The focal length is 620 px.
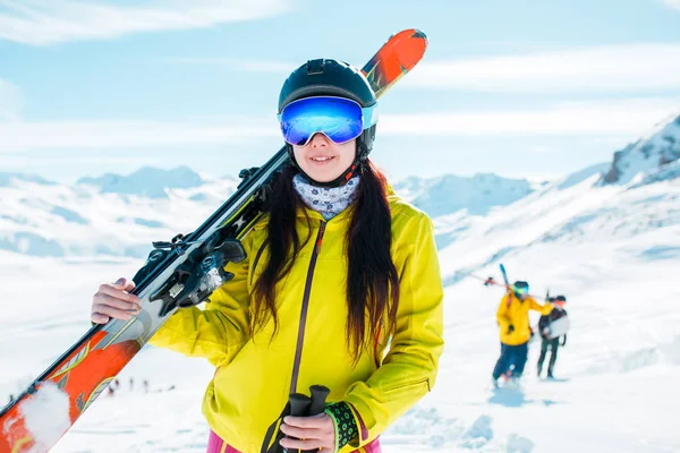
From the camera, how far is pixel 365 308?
2371 millimetres

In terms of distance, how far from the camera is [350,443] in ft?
7.14

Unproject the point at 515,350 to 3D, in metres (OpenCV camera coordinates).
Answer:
(3.03, 2.15, 10.77)

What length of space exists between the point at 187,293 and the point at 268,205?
0.53m

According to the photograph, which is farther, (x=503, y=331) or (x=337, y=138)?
(x=503, y=331)

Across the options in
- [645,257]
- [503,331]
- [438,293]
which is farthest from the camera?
[645,257]

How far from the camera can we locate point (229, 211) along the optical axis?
2.95m

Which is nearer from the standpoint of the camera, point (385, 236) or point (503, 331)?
point (385, 236)

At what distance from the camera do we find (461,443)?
6949 millimetres

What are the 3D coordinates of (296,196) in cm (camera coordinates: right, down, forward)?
(-18, -13, 260)

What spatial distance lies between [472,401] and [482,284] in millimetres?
26458

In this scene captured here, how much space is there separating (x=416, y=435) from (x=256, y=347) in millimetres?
5499

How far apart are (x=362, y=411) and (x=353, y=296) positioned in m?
0.43

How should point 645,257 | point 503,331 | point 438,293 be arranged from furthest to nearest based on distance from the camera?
point 645,257
point 503,331
point 438,293

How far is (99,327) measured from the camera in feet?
8.52

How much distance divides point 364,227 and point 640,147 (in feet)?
282

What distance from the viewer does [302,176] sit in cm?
264

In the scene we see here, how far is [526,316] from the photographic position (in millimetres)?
10789

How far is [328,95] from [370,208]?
20.4 inches

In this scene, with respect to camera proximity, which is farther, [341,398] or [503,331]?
[503,331]

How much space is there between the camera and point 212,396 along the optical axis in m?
2.61

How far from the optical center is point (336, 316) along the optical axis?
7.79 ft

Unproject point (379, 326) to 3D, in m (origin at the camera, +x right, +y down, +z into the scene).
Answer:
(0.15, 0.39, 2.41)
